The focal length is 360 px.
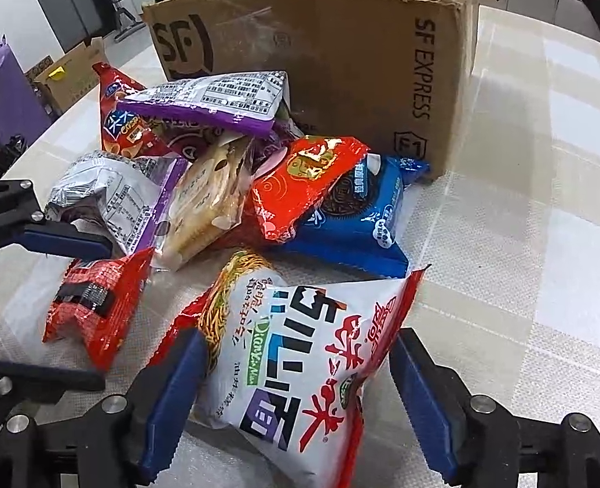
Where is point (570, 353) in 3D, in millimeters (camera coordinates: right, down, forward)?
(140, 56, 138)

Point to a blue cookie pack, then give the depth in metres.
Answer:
(357,217), 0.173 metres

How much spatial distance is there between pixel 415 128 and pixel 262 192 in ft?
0.30

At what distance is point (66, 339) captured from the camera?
0.19 metres

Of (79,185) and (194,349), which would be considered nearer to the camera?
(194,349)

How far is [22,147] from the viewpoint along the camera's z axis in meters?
0.81

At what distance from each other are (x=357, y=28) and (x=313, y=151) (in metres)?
0.07

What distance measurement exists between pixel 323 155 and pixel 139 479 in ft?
0.49

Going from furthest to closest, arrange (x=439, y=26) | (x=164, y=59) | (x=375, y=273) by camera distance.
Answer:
(x=164, y=59) > (x=375, y=273) > (x=439, y=26)

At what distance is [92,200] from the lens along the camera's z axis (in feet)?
0.60

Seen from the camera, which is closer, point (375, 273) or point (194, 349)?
point (194, 349)

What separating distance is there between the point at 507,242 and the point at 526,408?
94 mm

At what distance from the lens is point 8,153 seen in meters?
0.79

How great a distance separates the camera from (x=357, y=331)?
10.2 centimetres

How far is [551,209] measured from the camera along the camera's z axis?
18.7 centimetres

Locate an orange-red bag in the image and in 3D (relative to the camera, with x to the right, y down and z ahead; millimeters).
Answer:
(305, 182), at (3, -28, 160)

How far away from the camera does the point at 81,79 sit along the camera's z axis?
1345 mm

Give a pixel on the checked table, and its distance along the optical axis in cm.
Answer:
(571, 251), 16.8 cm

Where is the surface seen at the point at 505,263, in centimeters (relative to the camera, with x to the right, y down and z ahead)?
(11.4, 1.1, 17.4)

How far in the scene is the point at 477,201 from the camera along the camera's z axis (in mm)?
200

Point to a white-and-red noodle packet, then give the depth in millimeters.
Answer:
[299,367], 100 millimeters

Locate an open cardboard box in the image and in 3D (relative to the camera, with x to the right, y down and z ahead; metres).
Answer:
(340, 48), at (0.020, -0.098, 0.159)
